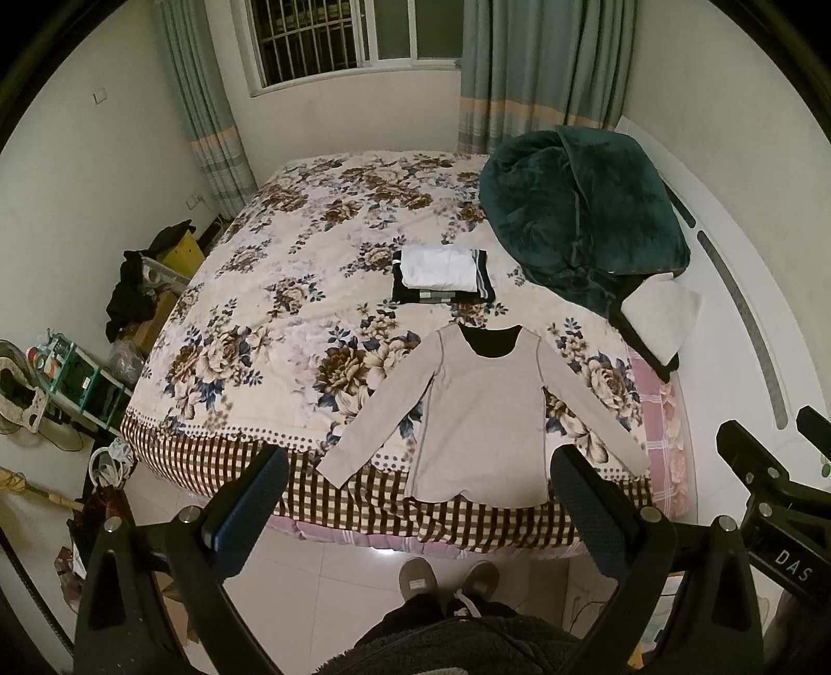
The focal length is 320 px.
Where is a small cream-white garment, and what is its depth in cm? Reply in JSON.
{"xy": [428, 266], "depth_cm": 80.1}
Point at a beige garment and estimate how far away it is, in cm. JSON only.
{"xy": [480, 448], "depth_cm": 58.0}
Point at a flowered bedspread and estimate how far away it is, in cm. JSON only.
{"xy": [286, 329], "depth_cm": 76.0}
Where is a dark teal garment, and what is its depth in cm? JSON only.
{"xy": [575, 202], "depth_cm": 78.4}
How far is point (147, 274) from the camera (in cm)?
115.0
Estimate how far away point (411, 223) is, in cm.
98.8
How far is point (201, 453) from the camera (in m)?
0.577
